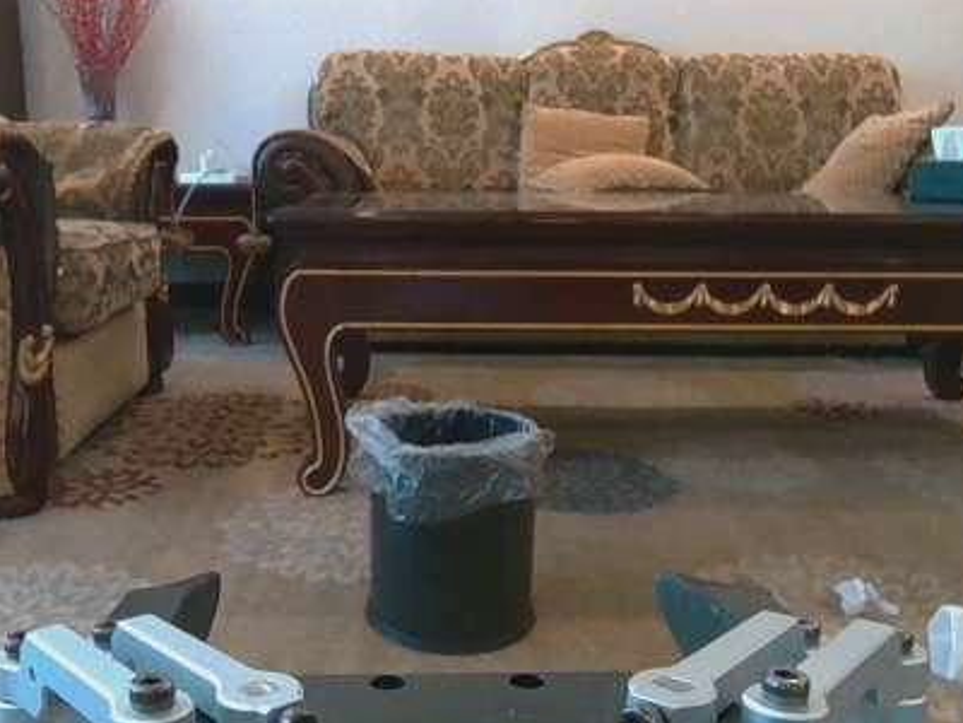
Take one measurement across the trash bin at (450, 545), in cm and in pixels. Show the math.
True size ≈ 34.1 cm
Edge pixels: (450, 403), (450, 651)
Apparent size = 651 − 403 = 248 px
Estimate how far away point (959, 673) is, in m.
1.109
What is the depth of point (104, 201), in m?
2.182
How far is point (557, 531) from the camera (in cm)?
157.7
